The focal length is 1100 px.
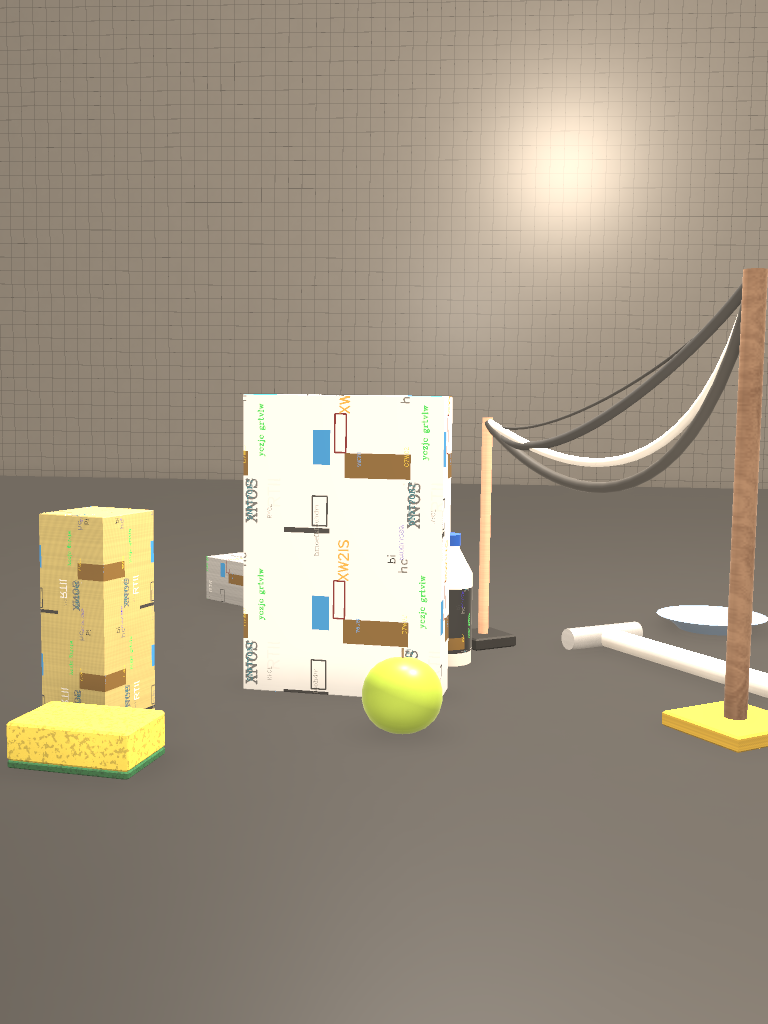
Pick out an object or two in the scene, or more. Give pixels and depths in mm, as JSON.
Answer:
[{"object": "plate", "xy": [703, 617], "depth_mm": 1575}]

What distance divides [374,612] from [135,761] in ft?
1.055

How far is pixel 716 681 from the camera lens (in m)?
1.227

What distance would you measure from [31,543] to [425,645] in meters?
1.440

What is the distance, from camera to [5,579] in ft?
6.131

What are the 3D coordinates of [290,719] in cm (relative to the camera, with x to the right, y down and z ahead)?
(-9.1, 20.1, 106.9)

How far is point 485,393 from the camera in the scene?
4.172m

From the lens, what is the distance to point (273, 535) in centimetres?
115.5

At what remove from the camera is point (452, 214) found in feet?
13.503

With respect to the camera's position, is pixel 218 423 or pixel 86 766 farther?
pixel 218 423

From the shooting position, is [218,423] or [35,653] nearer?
[35,653]

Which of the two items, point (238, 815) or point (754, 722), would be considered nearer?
point (238, 815)

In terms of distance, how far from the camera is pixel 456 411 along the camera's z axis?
418.7 cm

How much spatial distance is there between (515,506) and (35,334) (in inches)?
83.00

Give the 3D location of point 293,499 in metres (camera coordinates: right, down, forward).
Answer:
(-0.094, -0.013, 1.146)

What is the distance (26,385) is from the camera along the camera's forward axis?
429.8cm

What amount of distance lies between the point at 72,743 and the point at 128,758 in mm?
50

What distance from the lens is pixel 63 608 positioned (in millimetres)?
986
